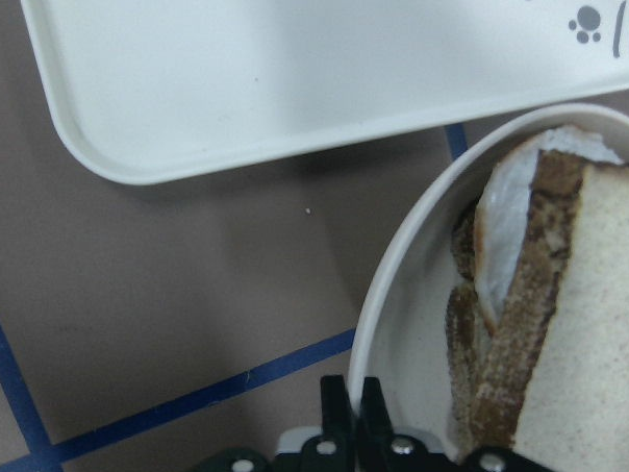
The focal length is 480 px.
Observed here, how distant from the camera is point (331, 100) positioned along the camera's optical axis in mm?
235

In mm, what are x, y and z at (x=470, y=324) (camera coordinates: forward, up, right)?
(160, -29, 51)

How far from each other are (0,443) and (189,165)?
0.155 meters

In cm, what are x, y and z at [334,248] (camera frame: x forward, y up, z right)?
(24.6, -0.6, 1.0)

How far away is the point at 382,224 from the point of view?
9.84 inches

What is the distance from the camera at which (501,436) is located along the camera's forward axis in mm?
137

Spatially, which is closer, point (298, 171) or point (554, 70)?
point (298, 171)

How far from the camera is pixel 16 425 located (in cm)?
22.1

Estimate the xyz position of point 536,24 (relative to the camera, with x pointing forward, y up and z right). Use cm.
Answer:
(25.5, 11.1, 11.7)

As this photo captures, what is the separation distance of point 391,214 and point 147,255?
122 millimetres

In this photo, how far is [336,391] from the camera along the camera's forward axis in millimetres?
146

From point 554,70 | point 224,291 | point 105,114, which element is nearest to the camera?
point 105,114

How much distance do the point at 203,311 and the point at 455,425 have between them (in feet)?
0.412

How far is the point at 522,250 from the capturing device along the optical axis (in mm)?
136

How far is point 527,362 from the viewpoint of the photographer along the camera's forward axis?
0.135m

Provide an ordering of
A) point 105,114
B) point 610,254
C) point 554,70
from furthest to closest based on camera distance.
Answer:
point 554,70 > point 105,114 > point 610,254

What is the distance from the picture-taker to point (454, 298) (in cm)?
17.0

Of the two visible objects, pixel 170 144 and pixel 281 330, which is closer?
pixel 170 144

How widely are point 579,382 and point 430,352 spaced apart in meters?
0.048

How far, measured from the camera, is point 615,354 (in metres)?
0.135

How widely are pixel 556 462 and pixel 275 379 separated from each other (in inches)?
5.51

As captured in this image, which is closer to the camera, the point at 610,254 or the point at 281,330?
the point at 610,254

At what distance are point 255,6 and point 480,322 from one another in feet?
0.558
